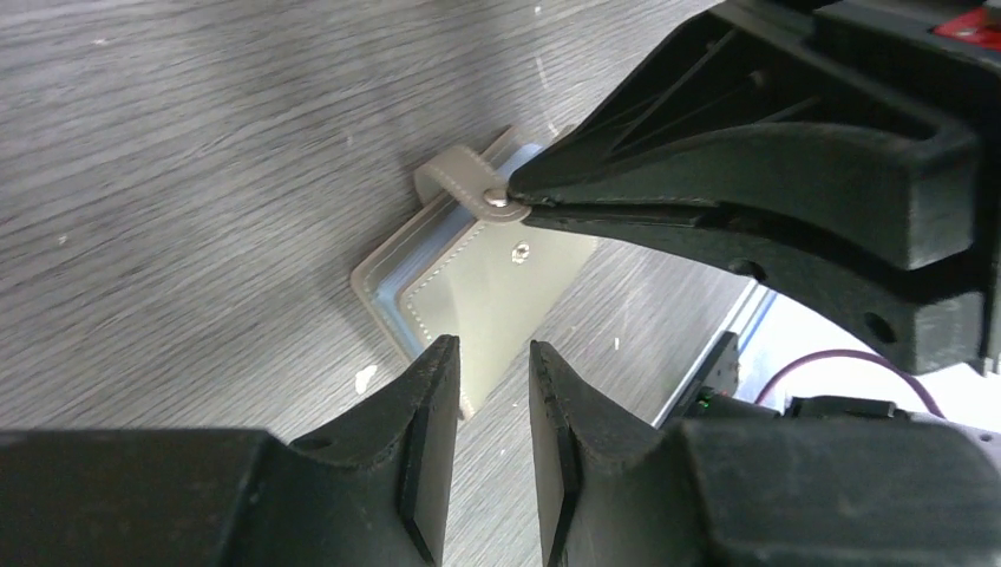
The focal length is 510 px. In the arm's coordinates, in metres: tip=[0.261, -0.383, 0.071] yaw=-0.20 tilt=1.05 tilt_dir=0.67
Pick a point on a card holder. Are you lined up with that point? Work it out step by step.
Card holder: pixel (470, 272)
Going straight down, the gripper lands at: (398, 325)
Error right in the image ≈ 0.017 m
Error up in the image ≈ 0.019 m
Image right, in the arm's axes = (cos(yaw), sin(yaw)) = (cos(-0.20), sin(-0.20)) = (0.980, -0.199)
Image up, in the arm's axes = (-sin(yaw), cos(yaw)) = (0.199, 0.980)
Move = error right × image right + error up × image up = 0.017 × (0.980, -0.199) + 0.019 × (0.199, 0.980) = (0.020, 0.015) m
New position = tip + move = (0.261, -0.383) + (0.020, 0.015) = (0.281, -0.368) m
Distance to move = √(0.020² + 0.015²) = 0.025 m
Lined up (within 0.02 m)? 0.025 ≥ 0.02, so no
